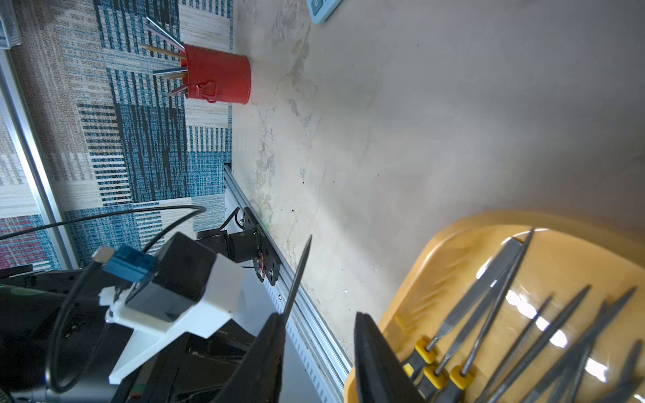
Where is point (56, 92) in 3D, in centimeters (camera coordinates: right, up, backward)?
(-54.4, 20.7, -46.7)

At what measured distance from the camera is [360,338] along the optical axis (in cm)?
8.4

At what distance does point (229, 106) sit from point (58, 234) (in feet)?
1.718

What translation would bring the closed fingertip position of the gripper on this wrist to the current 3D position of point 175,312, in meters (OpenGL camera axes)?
(-0.074, -0.003, -0.021)

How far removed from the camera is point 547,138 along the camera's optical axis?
128mm

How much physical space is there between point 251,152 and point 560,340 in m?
0.526

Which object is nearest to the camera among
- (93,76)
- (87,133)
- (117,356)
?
(117,356)

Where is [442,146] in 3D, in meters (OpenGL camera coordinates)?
(0.096, 0.039, -0.176)

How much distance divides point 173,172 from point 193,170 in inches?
2.08

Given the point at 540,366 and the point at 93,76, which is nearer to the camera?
the point at 540,366

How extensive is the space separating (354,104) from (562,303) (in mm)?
216

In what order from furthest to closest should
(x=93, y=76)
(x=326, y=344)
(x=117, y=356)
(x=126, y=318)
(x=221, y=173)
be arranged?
1. (x=221, y=173)
2. (x=93, y=76)
3. (x=326, y=344)
4. (x=117, y=356)
5. (x=126, y=318)

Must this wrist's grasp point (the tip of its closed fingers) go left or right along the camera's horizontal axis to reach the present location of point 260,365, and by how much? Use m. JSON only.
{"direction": "left", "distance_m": 0.018}

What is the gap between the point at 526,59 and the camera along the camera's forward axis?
0.131m

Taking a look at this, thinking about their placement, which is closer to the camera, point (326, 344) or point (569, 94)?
point (569, 94)

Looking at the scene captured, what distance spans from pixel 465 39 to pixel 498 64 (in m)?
0.029

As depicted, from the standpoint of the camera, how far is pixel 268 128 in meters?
0.434

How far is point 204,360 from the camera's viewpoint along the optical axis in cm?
15.6

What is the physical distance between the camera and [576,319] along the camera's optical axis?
126 mm

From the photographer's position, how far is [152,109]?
1.866ft

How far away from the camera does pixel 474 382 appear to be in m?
0.170

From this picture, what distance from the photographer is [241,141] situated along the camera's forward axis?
1.878 feet

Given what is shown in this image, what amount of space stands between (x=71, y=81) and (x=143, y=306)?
62.5cm

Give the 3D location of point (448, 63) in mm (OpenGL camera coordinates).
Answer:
(95, 93, -165)

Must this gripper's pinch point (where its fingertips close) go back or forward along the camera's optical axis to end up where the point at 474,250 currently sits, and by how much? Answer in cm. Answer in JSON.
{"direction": "forward", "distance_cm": 5.9}

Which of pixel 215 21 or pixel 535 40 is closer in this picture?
pixel 535 40

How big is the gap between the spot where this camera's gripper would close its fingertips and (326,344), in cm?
29.5
